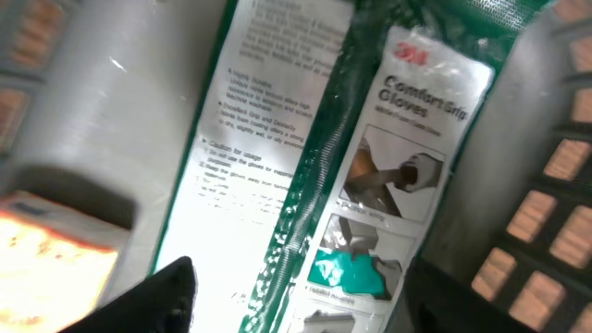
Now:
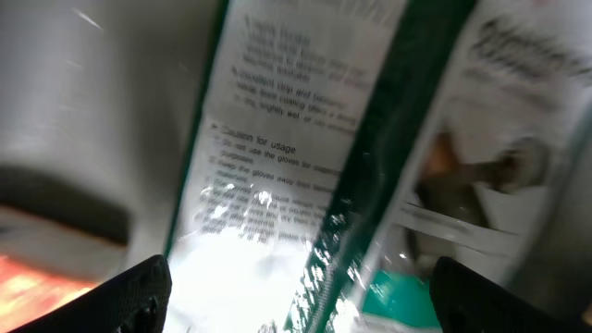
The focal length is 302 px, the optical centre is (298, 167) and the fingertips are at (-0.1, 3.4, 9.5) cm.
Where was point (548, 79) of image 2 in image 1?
[432, 114]
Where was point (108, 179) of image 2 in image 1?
[120, 179]
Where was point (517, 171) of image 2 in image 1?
[416, 176]
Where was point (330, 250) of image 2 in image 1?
[287, 234]
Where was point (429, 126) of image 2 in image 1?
[354, 143]
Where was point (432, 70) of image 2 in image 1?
[354, 106]
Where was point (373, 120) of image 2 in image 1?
[315, 139]
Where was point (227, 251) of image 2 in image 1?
[209, 233]
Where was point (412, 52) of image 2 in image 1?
[341, 94]
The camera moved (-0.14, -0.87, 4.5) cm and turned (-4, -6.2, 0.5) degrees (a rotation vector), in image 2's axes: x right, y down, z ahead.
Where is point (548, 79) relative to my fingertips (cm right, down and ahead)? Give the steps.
In image 1: (432, 114)
Lens distortion: small
Corrected for the turn = (432, 114) rotated by (4, 6.2, -0.5) degrees = (475, 87)
Shift in x = 475 - 548 = -73 px
Pixels from centre = 475 - 298 = 177 px
Depth = (focal length · move right - pixels from centre · move ahead) / shift = (302 · (-0.14) - 177 · 4.5) / (-73) = (-42.28 - 796.5) / (-73) = -838.78 / (-73) = 11.5 cm
Right of the camera ≈ 9.7 cm
Down from the camera ≈ -3.4 cm
From the fingertips = (right, down, depth) - fingertips = (9.7, -3.4, 11.5) - (-0.1, 3.4, 9.5) = (9.8, -6.8, 2.0) cm
Between the fingers? no
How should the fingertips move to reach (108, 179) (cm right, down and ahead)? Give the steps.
In image 1: (120, 179)
Lens distortion: small
Corrected for the turn = (120, 179) rotated by (4, 6.2, -0.5) degrees = (162, 159)
Shift in x = 162 - 108 = 54 px
Pixels from centre = 162 - 298 = -136 px
Depth = (focal length · move right - pixels from centre · move ahead) / shift = (302 · (-0.14) - (-136) · 4.5) / 54 = (-42.28 - (-612)) / 54 = 569.72 / 54 = 10.6 cm
Right of the camera ≈ -6.8 cm
Down from the camera ≈ 0.5 cm
From the fingertips = (right, down, depth) - fingertips = (-6.8, 0.5, 10.6) - (-0.1, 3.4, 9.5) = (-6.7, -2.9, 1.1) cm
Between the fingers? no
